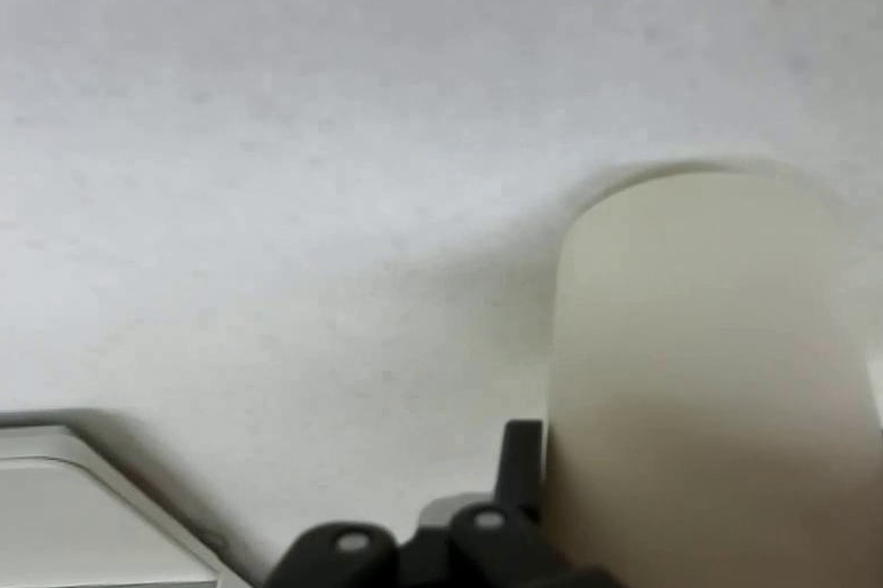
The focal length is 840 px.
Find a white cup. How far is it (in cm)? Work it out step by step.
Pixel: (716, 359)
Endpoints: (550, 467), (873, 401)
Apparent size = √((873 − 550)² + (467 − 401)²) = 330 px
True size ≈ 5.5 cm
Depth = focal length × true size / apparent size = 840 × 5.5 / 330 = 14.0 cm
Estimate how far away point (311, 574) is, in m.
0.106
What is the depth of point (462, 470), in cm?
28.5
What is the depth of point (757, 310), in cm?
13.9
